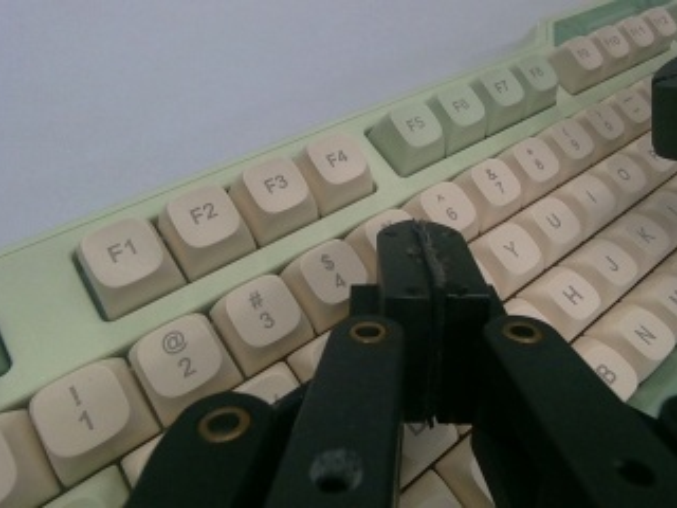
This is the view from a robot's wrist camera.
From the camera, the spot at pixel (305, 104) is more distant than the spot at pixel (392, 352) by 12.3 cm.
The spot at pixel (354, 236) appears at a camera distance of 11.3 cm.
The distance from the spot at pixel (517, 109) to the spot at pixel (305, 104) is 8.4 cm.
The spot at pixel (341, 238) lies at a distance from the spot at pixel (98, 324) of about 6.0 cm.
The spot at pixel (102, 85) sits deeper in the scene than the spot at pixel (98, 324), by 7.9 cm.
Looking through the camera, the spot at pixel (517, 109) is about 14.8 cm away.
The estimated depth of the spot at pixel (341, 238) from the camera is 12.2 cm.
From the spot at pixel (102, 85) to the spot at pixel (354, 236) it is 13.0 cm.
